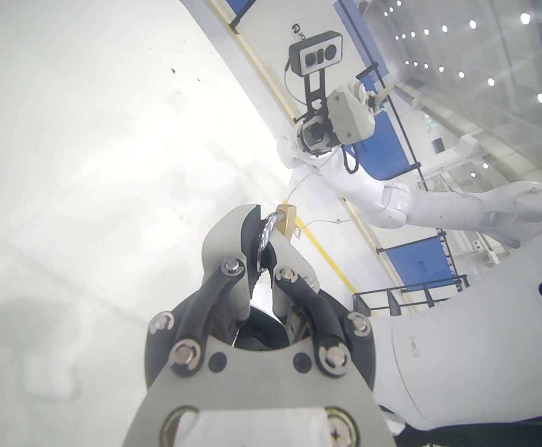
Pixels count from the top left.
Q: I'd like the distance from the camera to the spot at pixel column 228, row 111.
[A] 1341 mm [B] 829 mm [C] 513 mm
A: [C]
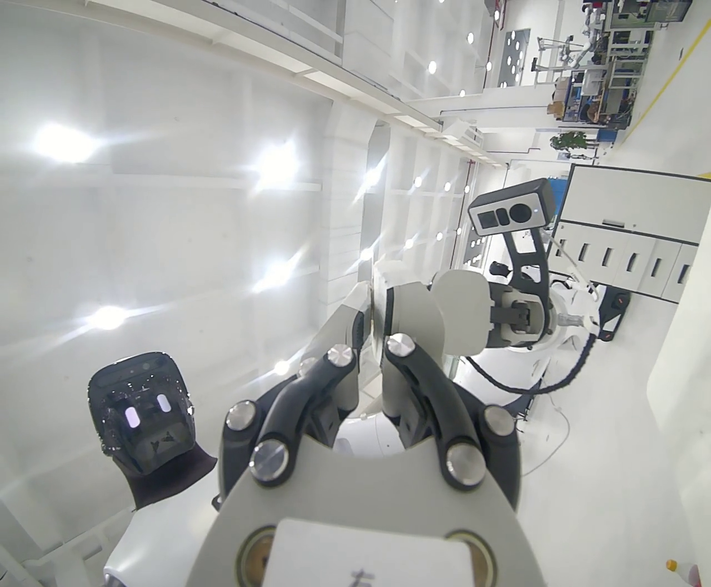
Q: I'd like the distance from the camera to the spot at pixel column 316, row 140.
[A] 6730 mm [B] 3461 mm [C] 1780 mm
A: [B]
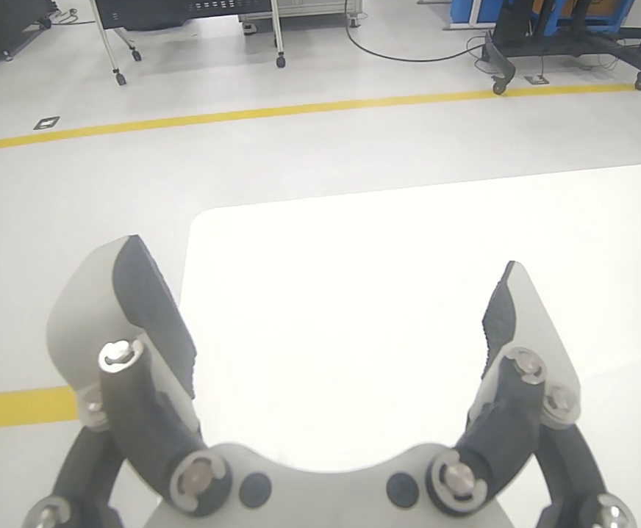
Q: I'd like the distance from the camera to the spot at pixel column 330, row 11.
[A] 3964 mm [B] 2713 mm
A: [B]
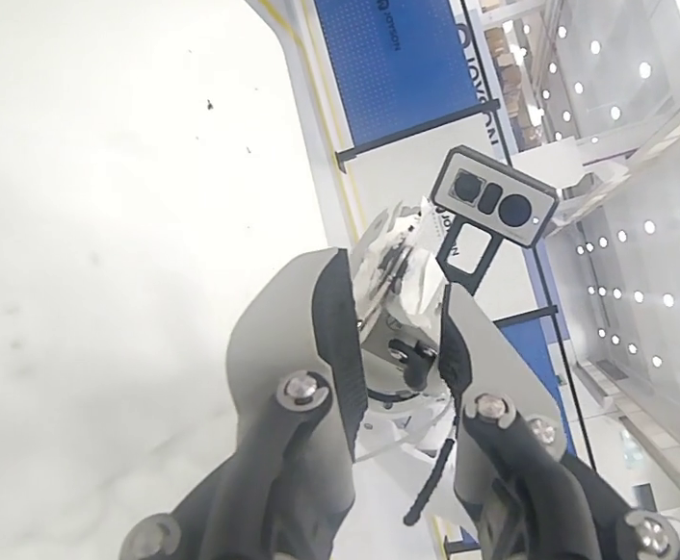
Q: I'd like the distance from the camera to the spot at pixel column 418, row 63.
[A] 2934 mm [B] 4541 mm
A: [A]
